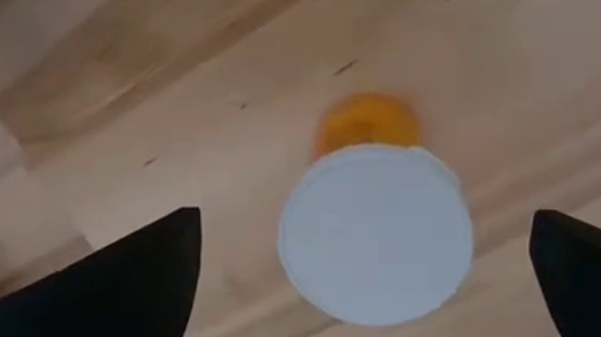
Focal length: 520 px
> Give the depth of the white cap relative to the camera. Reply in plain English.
About 113 mm.
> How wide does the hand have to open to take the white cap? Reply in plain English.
42 mm
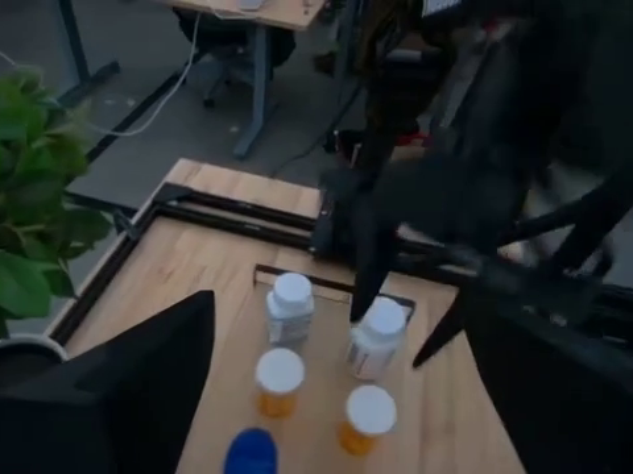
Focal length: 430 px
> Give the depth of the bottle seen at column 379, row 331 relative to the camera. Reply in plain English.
About 415 mm.
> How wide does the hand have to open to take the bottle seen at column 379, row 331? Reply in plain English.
46 mm
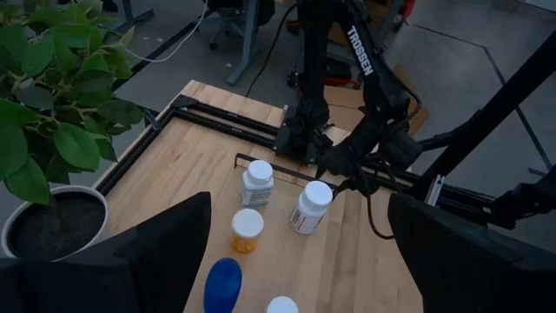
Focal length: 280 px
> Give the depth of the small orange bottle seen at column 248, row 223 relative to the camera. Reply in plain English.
About 402 mm.
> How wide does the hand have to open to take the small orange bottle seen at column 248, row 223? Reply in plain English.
40 mm
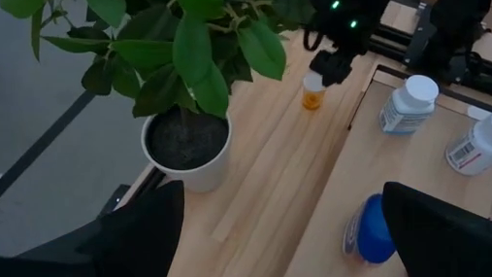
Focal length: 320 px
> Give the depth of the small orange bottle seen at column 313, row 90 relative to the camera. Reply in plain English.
About 586 mm.
